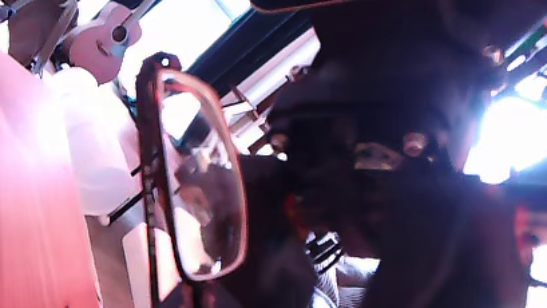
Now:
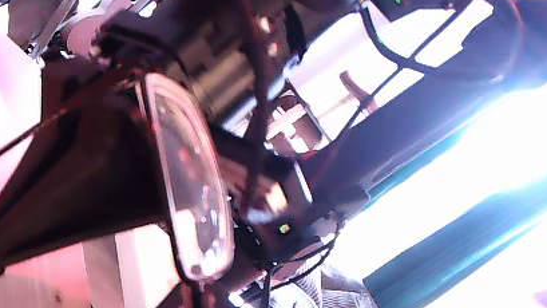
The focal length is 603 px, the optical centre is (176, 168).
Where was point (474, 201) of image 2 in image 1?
hidden
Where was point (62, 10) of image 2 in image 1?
[62, 23]
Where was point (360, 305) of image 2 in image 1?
hidden
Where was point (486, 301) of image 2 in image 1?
hidden
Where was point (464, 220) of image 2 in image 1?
hidden
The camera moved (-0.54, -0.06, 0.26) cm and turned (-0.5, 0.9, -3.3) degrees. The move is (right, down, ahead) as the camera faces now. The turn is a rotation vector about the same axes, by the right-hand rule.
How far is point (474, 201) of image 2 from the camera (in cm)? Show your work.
Match in image 1: hidden, so can't triangulate
Estimated depth: about 309.8 cm
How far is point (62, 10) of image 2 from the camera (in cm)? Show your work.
Match in image 1: (62, 23)
Lens distortion: small
Corrected for the turn = (62, 23) rotated by (0.5, -0.9, 3.3) degrees = (61, 10)
Disparity in x = 61 - 62 = -1 px, too small to triangulate
Estimated depth: about 247.6 cm
